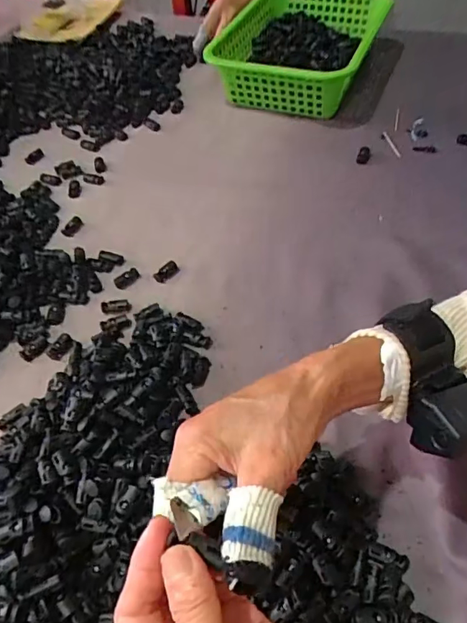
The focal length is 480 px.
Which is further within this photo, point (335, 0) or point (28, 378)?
point (335, 0)

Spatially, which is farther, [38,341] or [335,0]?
[335,0]

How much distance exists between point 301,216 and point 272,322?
157 millimetres

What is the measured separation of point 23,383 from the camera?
46.5cm

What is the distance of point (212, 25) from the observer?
0.884 m

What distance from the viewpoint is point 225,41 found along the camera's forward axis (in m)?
0.769

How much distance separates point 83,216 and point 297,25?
0.490m

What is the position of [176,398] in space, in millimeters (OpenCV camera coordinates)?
(-50, 77, 427)

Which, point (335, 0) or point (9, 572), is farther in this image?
point (335, 0)

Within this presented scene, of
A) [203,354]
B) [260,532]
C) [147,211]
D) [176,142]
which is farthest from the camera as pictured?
[176,142]

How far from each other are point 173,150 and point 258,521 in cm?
56.5

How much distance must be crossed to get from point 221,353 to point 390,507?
0.666ft

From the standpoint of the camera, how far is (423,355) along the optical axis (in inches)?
11.20

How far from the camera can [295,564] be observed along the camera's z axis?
0.318 metres

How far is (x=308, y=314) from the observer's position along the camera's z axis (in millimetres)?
500

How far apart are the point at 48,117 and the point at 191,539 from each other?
0.747 m

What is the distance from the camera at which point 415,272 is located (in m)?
0.521

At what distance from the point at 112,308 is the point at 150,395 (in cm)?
12.9

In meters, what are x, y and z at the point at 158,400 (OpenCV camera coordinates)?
(-0.064, 0.077, 0.418)

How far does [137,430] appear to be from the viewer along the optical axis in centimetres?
39.0

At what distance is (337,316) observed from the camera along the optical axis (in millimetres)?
496

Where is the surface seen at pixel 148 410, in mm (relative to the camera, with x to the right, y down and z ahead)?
(-71, 83, 408)

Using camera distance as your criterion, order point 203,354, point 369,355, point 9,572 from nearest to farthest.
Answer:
point 369,355 → point 9,572 → point 203,354
